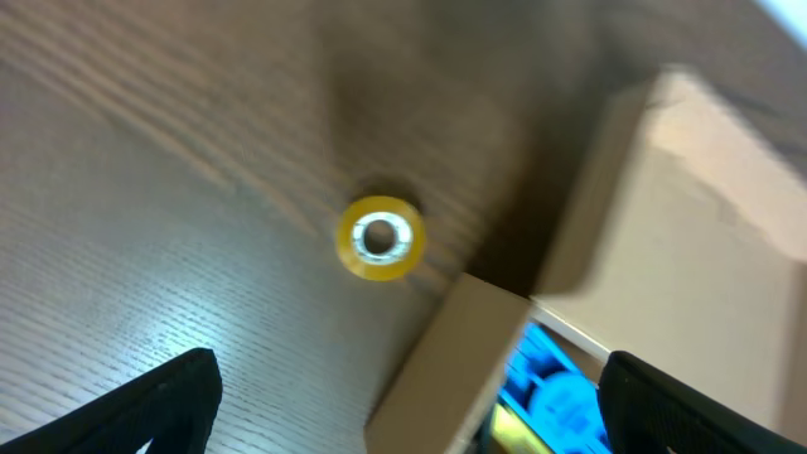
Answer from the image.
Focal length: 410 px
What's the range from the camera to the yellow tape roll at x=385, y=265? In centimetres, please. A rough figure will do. Maybe 27 cm.
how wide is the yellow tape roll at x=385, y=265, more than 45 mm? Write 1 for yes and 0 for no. 1
